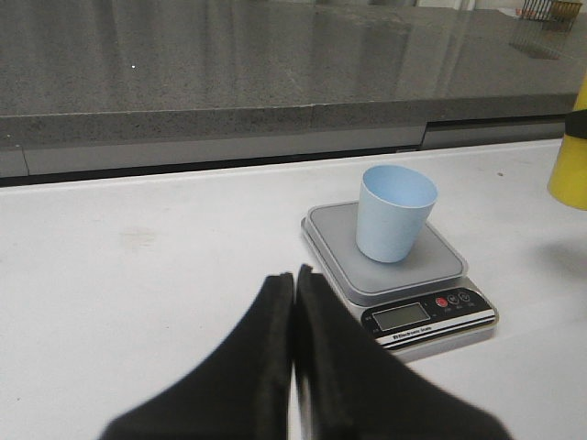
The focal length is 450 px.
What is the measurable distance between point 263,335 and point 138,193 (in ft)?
1.760

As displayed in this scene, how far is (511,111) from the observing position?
30.31 inches

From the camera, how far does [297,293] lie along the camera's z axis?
113mm

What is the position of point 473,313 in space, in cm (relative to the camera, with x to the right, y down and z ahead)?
(17.8, 11.3, 44.8)

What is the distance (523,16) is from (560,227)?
0.943 metres

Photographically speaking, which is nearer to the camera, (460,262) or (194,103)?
(460,262)

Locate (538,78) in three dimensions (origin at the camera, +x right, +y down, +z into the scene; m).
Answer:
(0.455, -0.226, 0.844)

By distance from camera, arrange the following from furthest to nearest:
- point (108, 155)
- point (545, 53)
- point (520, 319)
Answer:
1. point (545, 53)
2. point (108, 155)
3. point (520, 319)

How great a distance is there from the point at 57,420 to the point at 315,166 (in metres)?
0.462

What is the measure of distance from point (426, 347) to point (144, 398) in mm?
253

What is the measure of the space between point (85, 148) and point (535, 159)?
71.3 cm

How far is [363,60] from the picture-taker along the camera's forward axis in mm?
821

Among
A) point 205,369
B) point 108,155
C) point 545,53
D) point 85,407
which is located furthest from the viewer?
point 545,53

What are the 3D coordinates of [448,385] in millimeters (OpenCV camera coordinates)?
(137, 165, 403)

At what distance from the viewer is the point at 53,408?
13.77 inches

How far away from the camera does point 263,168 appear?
2.199 ft

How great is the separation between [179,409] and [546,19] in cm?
156.7

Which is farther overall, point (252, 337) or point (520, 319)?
point (520, 319)

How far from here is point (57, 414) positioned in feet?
1.136

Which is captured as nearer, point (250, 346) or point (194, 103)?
point (250, 346)

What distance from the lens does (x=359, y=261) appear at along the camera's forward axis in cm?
47.0

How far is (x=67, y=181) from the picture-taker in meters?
0.589

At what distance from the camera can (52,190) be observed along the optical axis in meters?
0.574
